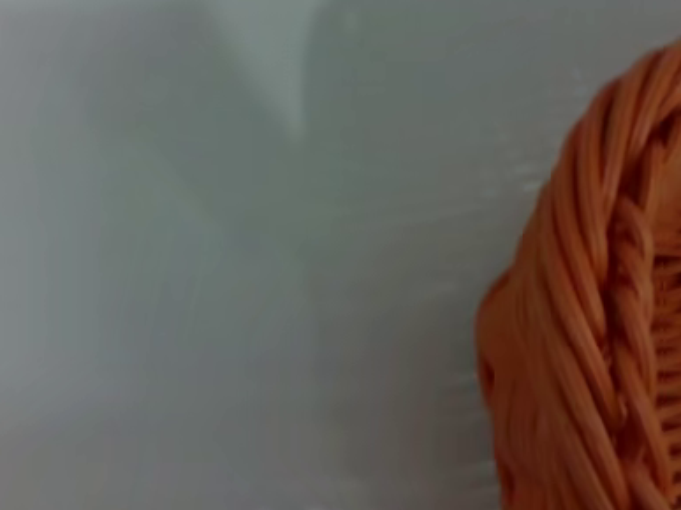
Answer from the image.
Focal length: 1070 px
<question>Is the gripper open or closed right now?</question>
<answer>I can't tell, because no part of the gripper is visible in the photo.</answer>
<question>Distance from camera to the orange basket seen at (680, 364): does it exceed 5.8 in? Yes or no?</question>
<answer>Yes.</answer>
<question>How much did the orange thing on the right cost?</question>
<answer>The photo can't tell me what it cost.</answer>
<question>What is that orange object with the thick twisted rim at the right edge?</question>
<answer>A woven wicker-style basket</answer>
